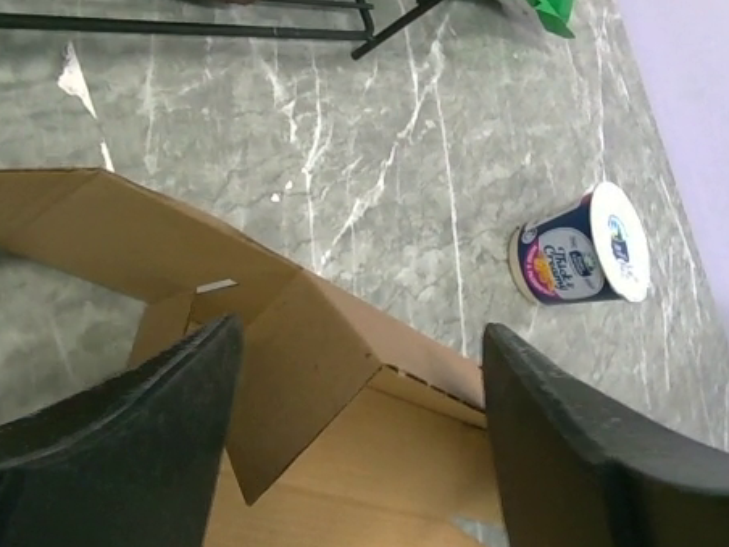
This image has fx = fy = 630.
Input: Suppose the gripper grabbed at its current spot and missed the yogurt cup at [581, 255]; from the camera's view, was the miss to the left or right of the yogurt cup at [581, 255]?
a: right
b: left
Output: b
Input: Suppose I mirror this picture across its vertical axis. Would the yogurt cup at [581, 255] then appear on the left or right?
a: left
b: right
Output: a
